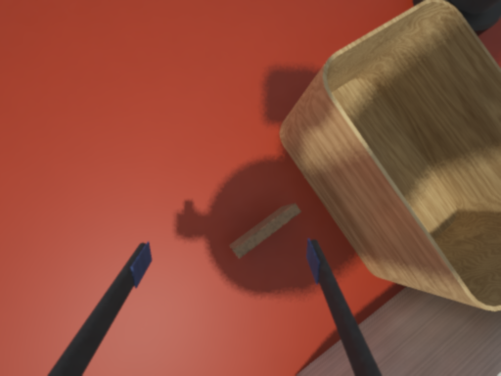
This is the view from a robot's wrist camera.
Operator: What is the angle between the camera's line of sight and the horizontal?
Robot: 78°.
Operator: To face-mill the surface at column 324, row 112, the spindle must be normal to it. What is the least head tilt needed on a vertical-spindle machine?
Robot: 90°.
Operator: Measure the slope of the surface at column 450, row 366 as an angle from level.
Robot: 90°.
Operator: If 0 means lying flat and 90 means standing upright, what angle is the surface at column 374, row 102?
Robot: 0°.
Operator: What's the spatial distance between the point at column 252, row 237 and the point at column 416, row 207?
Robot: 15.7cm.
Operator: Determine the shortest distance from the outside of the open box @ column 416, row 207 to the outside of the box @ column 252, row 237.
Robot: 3.1cm.
